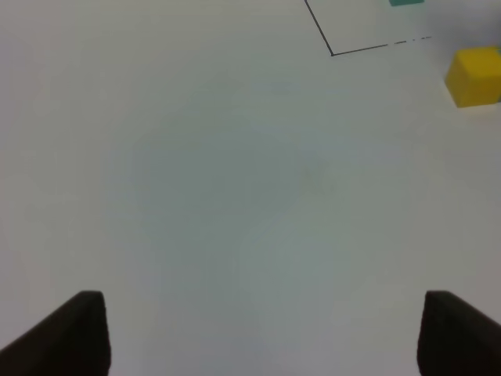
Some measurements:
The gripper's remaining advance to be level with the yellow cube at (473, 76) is 37.0 centimeters.
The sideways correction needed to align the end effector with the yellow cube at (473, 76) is 21.2 centimeters right.
